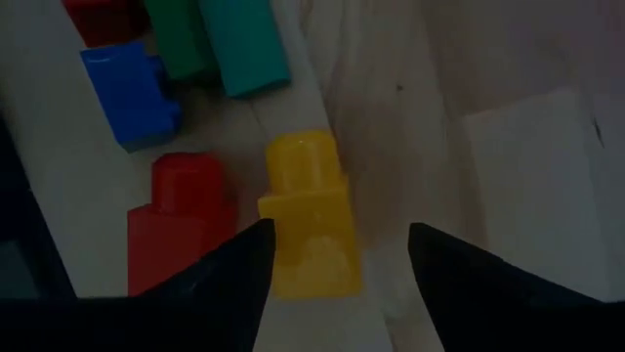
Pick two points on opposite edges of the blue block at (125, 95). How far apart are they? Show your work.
Physical size ≈ 2.3 cm
Opposite edges: (102, 105), (167, 78)
Size in pixels = sqrt((167 - 102)^2 + (105 - 78)^2) = 70 px
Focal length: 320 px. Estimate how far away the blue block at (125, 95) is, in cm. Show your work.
Distance from the camera = focal length * physical size / size in pixels = 320 * 2.3 / 70 = 10.5 cm
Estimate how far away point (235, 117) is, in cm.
13.4
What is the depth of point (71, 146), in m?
0.145
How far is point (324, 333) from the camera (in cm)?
14.7
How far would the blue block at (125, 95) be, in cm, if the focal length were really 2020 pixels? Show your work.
Distance from the camera = focal length * physical size / size in pixels = 2020 * 2.3 / 70 = 66.4 cm
